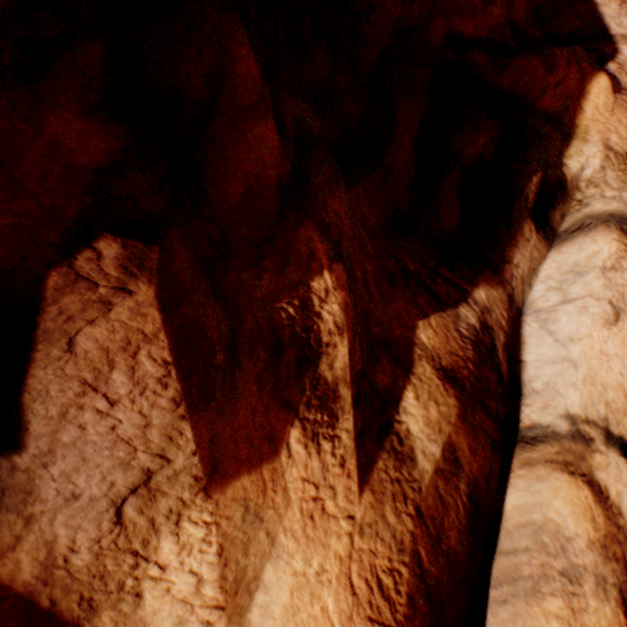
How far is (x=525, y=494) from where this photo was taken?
14.6ft

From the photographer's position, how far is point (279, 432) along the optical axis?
3366 mm

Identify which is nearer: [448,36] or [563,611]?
[563,611]

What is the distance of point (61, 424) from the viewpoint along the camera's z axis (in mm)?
2605

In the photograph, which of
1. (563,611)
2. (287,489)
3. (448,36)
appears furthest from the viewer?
(448,36)

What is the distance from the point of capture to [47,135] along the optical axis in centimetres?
258

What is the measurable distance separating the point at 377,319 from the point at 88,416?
94.4 inches

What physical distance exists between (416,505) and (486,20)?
5899 mm

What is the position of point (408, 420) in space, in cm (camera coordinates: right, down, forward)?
(64, 73, 391)

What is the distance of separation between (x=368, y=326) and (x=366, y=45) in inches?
129

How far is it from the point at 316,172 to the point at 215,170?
86 cm

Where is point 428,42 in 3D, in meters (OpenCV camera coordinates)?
(1.34, -3.19, 5.84)

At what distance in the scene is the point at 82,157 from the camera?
2.68 m

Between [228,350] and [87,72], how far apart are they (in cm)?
197

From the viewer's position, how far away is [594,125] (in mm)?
6116

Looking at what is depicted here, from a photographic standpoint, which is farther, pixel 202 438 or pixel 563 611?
pixel 563 611

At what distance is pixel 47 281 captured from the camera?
244cm

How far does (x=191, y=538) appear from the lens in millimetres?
2976

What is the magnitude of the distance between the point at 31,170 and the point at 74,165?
0.75ft

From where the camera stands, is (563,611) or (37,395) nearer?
(37,395)

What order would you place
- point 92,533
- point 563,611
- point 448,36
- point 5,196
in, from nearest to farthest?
point 5,196, point 92,533, point 563,611, point 448,36

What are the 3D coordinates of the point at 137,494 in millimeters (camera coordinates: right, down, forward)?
(-969, 960, 2840)

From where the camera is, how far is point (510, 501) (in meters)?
4.51
